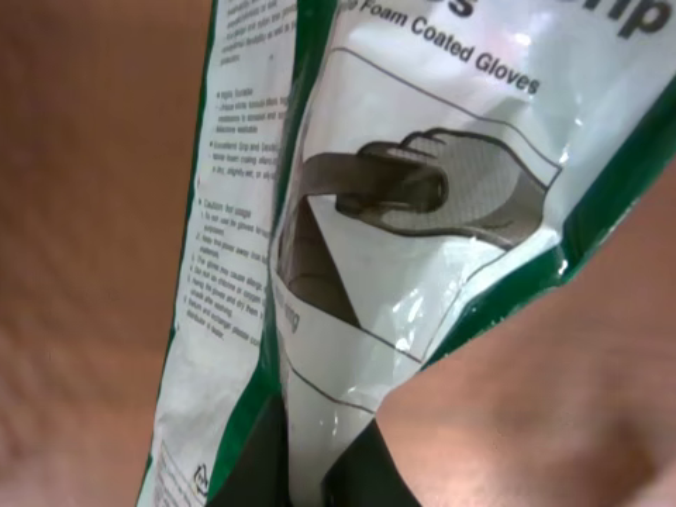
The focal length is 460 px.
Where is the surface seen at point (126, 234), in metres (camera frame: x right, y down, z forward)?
(-0.173, -0.015, 0.360)

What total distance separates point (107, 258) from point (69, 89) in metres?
0.144

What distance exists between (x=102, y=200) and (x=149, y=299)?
3.52 inches

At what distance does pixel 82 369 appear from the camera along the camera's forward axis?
0.348 metres

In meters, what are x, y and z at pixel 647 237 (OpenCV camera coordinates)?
(0.285, -0.015, 0.443)

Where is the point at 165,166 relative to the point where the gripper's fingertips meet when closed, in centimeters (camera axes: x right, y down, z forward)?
(-13.5, -10.6, 27.4)

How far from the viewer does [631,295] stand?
0.436m

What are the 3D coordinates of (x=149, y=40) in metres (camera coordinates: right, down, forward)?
(-0.159, -0.180, 0.373)

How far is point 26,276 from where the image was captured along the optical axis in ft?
1.130

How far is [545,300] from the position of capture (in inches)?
16.59

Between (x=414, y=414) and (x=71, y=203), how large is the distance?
1.099 ft

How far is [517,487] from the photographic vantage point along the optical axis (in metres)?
0.407

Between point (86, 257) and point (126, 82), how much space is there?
14.9 centimetres

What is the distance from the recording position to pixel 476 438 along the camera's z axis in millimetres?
403

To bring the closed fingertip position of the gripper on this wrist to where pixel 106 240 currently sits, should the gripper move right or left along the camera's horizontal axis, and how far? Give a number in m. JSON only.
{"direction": "left", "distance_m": 0.180}

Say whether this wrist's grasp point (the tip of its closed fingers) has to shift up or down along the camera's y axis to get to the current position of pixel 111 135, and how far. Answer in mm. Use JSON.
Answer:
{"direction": "up", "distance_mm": 131}

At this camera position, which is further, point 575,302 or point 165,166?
point 575,302

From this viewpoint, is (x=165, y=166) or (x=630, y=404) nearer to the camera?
(x=165, y=166)

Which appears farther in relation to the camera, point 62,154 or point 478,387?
point 478,387

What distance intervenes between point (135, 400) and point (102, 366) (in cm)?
3.8

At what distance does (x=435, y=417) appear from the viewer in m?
0.398

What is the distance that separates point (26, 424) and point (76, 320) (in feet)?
0.293

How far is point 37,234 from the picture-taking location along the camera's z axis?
0.348 m

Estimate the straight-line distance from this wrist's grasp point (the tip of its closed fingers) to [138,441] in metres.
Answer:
0.322

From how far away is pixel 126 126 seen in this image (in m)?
0.366
